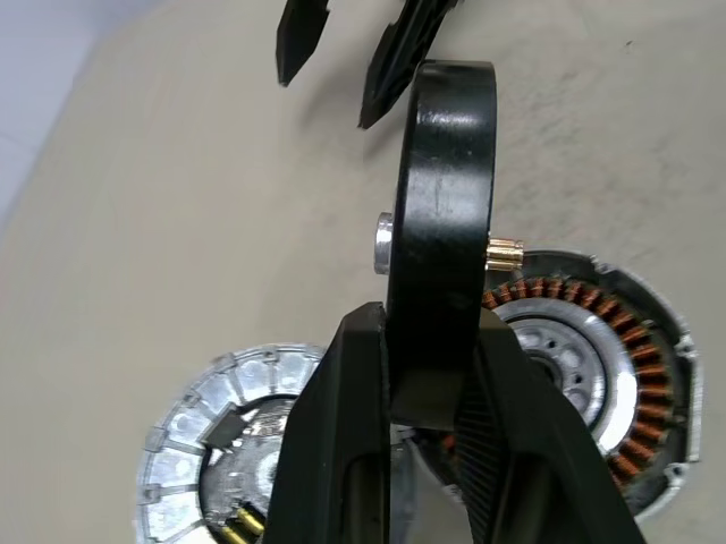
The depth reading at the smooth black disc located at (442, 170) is 7.4 cm.
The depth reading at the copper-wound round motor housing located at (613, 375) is 13.7 cm.
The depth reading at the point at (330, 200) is 27.2 cm.
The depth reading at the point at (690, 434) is 12.7 cm.
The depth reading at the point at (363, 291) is 23.1 cm.
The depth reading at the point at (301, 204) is 28.4 cm.
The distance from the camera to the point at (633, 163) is 18.9 cm.
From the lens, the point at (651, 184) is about 18.1 cm away.
